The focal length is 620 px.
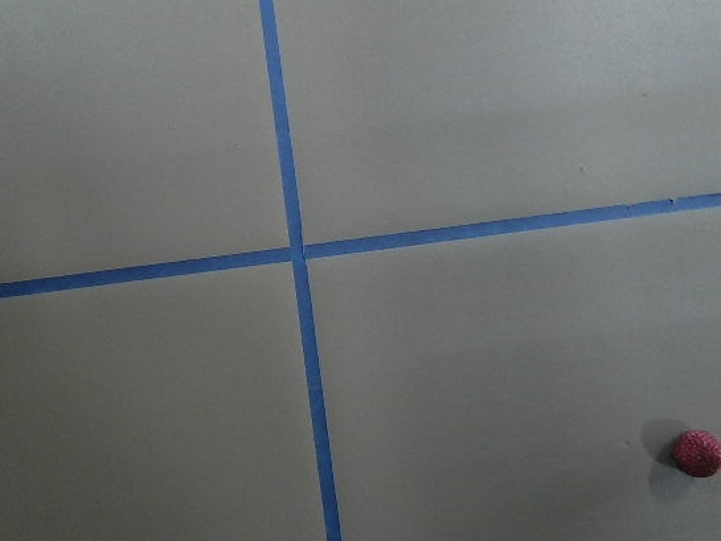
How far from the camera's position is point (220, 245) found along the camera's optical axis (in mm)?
424

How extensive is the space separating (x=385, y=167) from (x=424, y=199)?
3.5cm

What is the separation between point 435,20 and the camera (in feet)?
1.46

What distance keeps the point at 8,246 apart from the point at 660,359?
0.46 meters

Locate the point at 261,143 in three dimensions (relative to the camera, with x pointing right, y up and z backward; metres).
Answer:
(-0.069, 0.089, -0.431)

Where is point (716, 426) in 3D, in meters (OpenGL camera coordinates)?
(0.245, -0.107, -0.425)

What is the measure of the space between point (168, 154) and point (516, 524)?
34.8 cm

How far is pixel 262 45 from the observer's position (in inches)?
17.21

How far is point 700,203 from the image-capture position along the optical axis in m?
0.44

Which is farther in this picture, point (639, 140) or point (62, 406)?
point (639, 140)

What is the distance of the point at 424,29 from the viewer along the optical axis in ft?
1.45

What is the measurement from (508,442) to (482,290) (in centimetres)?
10.5

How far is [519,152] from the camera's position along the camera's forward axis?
0.44 m

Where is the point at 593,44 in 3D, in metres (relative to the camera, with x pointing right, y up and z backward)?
(0.166, 0.161, -0.446)

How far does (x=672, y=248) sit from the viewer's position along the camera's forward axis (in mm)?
435

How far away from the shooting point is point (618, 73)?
0.45 m

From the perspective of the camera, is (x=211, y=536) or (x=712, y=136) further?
(x=712, y=136)

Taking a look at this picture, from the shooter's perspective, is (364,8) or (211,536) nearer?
(211,536)

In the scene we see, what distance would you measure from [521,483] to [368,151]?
25.1 cm

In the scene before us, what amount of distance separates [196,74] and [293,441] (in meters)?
0.26

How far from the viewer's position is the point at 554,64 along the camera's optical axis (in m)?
0.44
